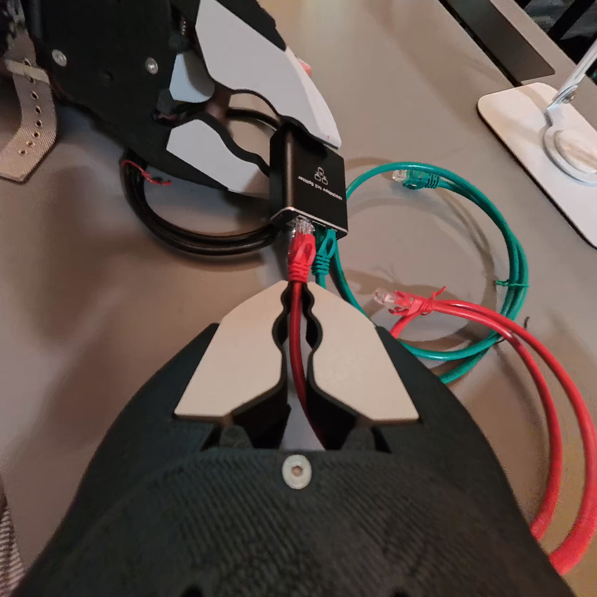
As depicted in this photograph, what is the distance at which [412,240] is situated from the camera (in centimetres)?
21.6

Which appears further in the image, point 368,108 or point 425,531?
point 368,108

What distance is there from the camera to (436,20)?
34.5cm

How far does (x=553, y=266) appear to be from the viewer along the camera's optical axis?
0.788 feet

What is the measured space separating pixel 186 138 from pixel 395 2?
41.0 cm

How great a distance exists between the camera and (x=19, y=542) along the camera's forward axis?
0.11 m

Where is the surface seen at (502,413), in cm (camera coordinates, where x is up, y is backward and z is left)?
(-8.3, -18.2, -14.8)

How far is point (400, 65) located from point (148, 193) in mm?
323

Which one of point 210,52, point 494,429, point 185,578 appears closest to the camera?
point 185,578

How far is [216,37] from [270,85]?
3.0 centimetres

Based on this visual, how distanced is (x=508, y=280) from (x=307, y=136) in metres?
0.20

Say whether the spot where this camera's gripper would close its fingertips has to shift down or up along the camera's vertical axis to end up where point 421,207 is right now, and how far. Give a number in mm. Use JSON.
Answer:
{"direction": "up", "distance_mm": 77}

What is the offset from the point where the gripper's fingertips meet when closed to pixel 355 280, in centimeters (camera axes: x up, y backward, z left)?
(0.7, -4.7, -4.4)

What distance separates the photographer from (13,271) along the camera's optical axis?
14.7 cm

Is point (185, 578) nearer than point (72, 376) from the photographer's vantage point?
Yes

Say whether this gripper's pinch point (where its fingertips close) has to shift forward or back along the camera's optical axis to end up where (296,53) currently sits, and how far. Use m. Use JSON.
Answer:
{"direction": "forward", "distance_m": 0.117}

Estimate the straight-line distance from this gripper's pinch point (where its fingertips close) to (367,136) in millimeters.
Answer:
194

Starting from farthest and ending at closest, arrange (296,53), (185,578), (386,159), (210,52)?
1. (296,53)
2. (386,159)
3. (210,52)
4. (185,578)

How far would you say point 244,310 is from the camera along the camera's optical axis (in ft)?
0.34

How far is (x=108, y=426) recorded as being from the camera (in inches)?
5.26

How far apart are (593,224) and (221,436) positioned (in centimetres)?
40.6

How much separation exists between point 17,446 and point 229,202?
0.18 metres

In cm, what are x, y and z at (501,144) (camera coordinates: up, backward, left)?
(17.6, -28.6, -23.1)

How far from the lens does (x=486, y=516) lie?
4.8 cm

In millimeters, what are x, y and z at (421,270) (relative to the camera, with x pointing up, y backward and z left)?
(23, -208, -102)

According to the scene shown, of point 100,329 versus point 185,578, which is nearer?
point 185,578

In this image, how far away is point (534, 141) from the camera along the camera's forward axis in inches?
11.57
